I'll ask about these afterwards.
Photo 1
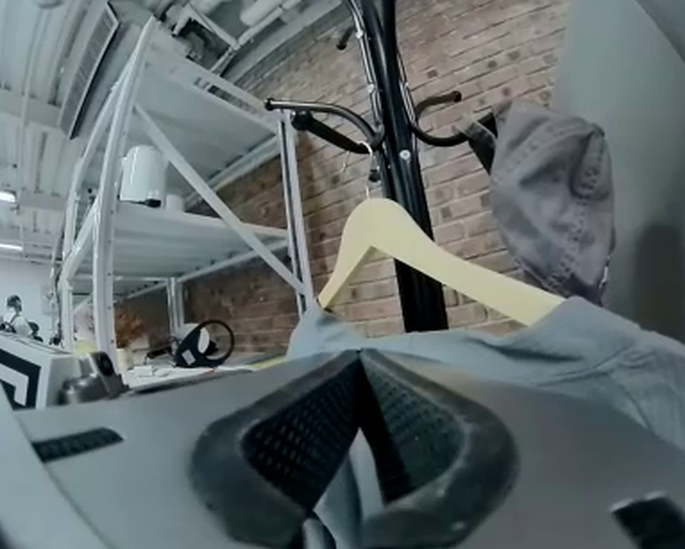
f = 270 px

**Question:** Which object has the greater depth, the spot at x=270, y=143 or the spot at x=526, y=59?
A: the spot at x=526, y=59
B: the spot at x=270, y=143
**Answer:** B

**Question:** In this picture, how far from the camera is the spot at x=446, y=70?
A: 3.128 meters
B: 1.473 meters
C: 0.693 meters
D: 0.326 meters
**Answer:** C

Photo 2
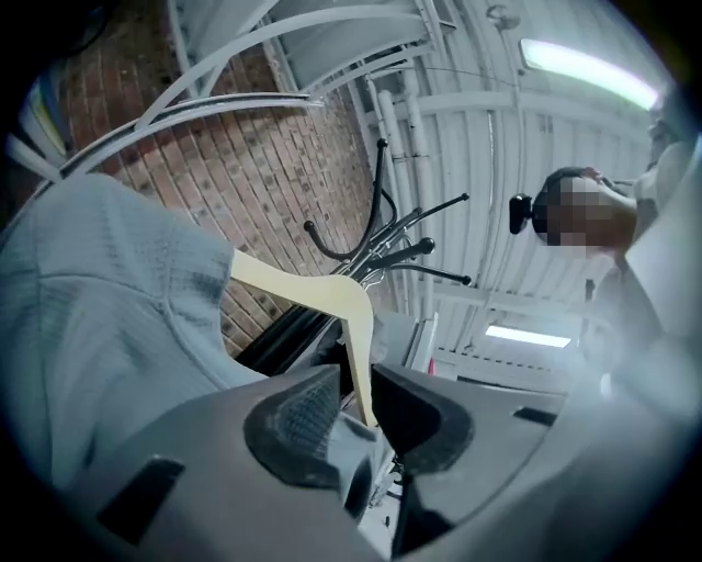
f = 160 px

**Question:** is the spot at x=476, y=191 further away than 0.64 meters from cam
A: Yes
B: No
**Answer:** A

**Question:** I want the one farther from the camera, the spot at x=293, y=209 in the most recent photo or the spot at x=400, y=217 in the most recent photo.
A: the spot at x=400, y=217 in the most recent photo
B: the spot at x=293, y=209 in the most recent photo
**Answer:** A

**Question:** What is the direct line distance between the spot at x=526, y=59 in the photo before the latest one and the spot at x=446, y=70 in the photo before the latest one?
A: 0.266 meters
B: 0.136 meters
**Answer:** A

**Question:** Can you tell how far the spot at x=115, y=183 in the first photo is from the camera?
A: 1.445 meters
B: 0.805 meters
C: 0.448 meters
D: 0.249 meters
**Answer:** C

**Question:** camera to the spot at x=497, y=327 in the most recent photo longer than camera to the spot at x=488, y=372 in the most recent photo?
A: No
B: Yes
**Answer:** A

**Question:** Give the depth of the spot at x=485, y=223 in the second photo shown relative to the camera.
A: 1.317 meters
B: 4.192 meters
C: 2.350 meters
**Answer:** A

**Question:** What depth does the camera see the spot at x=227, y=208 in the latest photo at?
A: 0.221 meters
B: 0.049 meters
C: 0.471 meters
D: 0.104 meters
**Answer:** C

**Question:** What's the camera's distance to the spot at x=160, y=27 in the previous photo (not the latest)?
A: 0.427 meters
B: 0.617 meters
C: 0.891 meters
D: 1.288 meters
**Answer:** C

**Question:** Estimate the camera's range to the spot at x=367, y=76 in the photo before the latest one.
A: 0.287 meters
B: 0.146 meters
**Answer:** A

